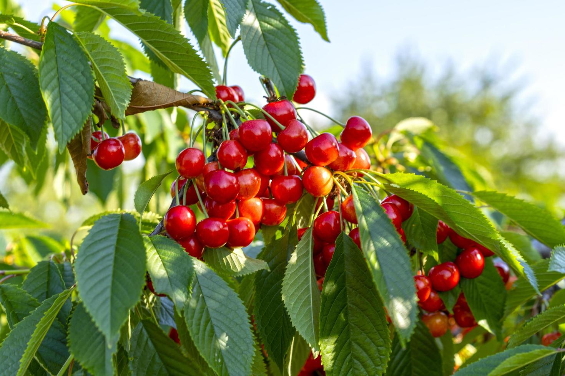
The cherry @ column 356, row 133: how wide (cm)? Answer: 2.0 cm
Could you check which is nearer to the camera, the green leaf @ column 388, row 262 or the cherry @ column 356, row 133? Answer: The green leaf
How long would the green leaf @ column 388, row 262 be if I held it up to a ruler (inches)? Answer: 3.3 in
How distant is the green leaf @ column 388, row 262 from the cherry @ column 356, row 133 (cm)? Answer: 12.6 cm
